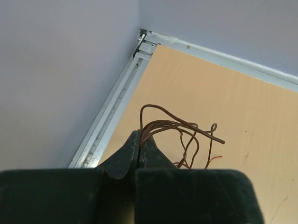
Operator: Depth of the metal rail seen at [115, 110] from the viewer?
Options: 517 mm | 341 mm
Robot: 341 mm
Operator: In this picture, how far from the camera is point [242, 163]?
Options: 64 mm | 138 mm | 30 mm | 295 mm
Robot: 295 mm
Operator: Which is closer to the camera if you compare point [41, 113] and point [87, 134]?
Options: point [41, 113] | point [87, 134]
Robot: point [41, 113]
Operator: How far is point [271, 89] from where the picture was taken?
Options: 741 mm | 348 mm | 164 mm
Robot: 348 mm
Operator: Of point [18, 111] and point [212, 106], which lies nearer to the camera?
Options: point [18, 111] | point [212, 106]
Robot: point [18, 111]
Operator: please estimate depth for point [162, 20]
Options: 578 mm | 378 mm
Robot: 378 mm
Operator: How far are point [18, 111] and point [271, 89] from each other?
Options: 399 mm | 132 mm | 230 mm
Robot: 399 mm
